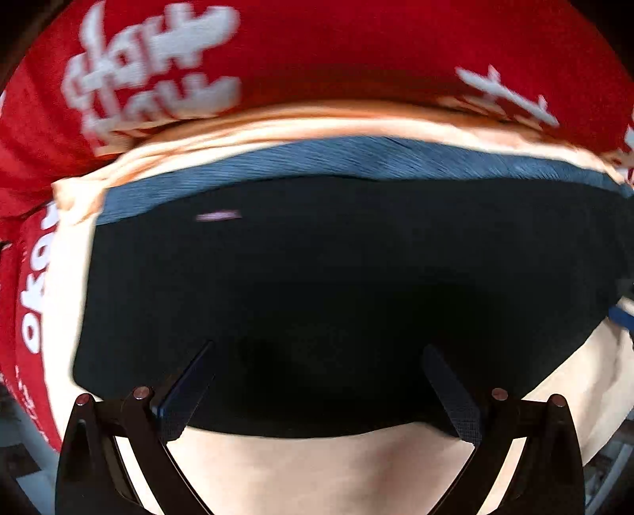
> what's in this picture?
A gripper's two dark jaws are in front of a black cloth with a blue-grey strip along its top, lying on peach fabric with red, white-lettered fabric around it.
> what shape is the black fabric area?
It's a wide, roughly four-sided shape with curved edges.
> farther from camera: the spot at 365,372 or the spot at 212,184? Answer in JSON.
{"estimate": "spot at 212,184"}
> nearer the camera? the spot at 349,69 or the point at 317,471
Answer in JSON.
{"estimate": "point at 317,471"}
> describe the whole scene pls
A wide piece of black cloth with a blue-grey band lies on pale peach fabric. Red fabric with white lettering runs across the top and down the left side. Two dark gripper jaws reach in from the bottom.
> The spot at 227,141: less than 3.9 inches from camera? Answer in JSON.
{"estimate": false}
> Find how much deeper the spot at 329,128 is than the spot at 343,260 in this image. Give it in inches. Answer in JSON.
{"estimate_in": 1.0}
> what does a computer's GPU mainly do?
It handles graphics and other work that can be run in parallel.
